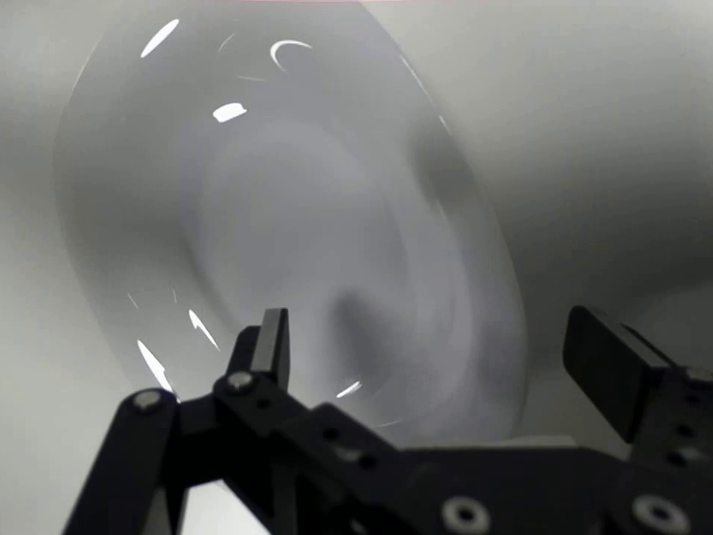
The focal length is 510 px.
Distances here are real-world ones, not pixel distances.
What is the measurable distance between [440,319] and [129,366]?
186 mm

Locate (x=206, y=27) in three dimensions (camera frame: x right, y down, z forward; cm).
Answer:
(-6.0, -9.5, 19.8)

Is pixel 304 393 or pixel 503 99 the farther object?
pixel 304 393

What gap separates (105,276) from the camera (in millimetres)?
270

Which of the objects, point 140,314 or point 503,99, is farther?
point 140,314

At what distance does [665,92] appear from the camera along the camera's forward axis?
0.483 feet

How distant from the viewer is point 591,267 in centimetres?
17.1

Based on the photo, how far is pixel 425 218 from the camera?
7.43 inches

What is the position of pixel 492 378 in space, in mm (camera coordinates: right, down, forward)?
(49, 40, 189)

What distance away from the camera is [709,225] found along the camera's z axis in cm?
15.2

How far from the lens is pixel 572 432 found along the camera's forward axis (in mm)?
193

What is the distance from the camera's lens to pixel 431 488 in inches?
3.00

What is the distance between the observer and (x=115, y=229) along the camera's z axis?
0.858 feet

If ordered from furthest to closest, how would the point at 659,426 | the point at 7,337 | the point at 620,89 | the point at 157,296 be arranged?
the point at 7,337
the point at 157,296
the point at 620,89
the point at 659,426

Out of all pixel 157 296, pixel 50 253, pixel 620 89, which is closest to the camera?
pixel 620 89

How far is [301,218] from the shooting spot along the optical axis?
0.22 meters

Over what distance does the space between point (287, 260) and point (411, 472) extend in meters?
0.16

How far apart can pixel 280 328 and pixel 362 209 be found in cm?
7.3

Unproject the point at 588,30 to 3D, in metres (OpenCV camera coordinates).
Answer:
(0.067, -0.068, 0.151)

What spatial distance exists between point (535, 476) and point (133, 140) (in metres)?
0.23

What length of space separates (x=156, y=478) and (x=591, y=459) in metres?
0.07

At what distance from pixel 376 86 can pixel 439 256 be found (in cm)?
6.5

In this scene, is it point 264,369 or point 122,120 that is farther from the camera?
point 122,120
